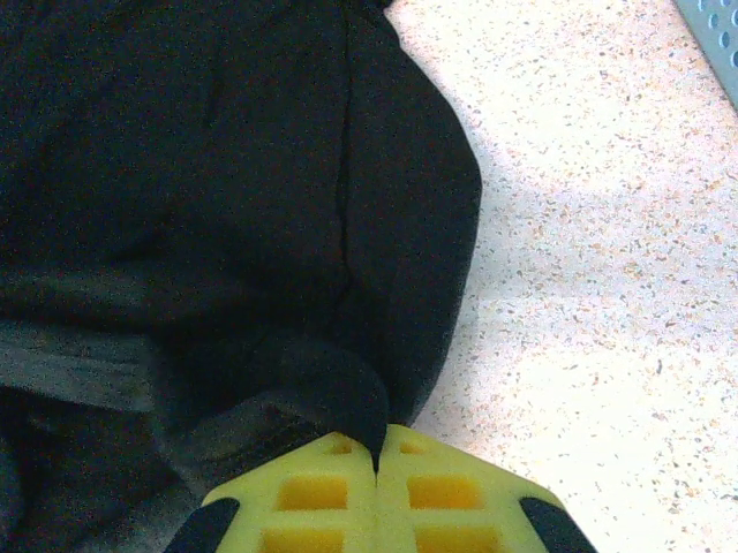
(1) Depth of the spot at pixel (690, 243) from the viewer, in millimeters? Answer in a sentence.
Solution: In this image, the depth of the spot at pixel (690, 243) is roughly 250 mm.
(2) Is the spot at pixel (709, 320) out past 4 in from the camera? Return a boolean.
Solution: True
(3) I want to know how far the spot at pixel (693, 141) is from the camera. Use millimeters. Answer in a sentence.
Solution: Looking through the camera, the spot at pixel (693, 141) is about 267 mm away.
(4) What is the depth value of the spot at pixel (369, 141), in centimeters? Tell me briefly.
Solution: The depth of the spot at pixel (369, 141) is 30.1 cm.
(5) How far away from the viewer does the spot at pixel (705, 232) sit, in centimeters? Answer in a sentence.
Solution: The camera is separated from the spot at pixel (705, 232) by 25.0 cm.
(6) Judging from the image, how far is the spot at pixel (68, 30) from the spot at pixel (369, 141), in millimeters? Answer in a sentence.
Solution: The estimated distance from the spot at pixel (369, 141) to the spot at pixel (68, 30) is 324 mm.
